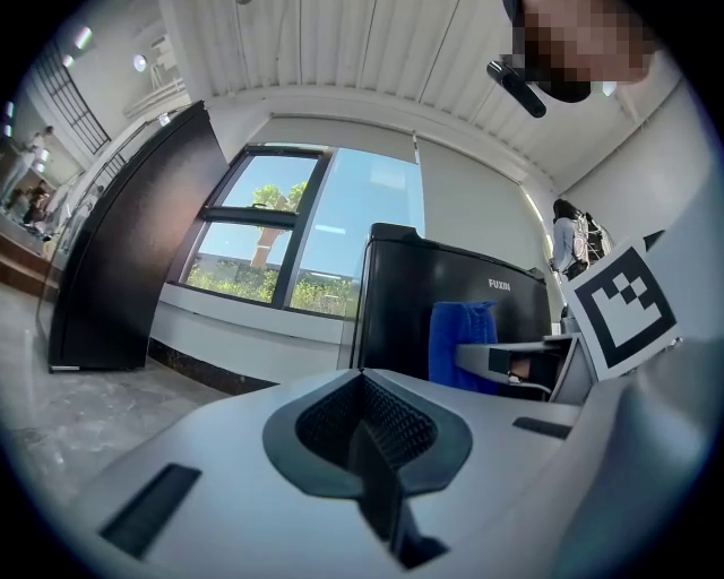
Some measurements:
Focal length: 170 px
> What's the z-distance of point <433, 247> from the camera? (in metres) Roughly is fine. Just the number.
0.22
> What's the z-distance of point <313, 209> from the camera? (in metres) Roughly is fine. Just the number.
1.14
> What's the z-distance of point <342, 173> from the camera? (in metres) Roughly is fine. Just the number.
1.31
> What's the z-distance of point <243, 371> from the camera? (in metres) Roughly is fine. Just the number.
0.56
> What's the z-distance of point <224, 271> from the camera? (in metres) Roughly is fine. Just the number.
1.01
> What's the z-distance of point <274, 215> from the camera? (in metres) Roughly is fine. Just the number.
1.10
